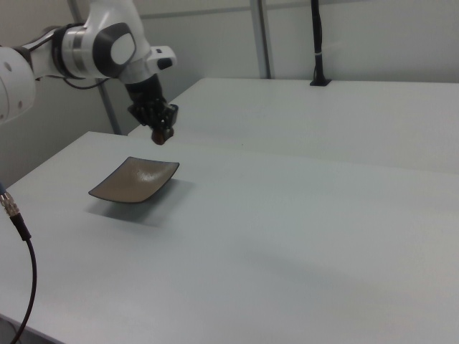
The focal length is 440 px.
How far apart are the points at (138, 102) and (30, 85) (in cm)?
34.2
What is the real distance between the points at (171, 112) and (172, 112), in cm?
0.2
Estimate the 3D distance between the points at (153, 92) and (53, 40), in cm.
22.8
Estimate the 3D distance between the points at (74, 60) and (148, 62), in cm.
15.8
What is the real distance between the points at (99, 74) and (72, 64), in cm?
5.4
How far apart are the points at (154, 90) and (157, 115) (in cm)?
6.7
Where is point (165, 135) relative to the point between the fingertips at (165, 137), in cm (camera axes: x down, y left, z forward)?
-0.3, -0.4, -2.4
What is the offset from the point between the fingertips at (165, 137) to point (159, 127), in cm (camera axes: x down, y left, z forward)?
-2.4, 1.3, -0.7
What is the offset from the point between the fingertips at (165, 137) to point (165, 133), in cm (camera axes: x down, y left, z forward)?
-0.8, -0.4, -2.9
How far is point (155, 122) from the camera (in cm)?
105.7
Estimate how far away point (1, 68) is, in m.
0.599
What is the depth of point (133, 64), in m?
0.896
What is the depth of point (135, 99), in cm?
96.5
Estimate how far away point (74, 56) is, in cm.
80.3
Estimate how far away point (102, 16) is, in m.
0.809
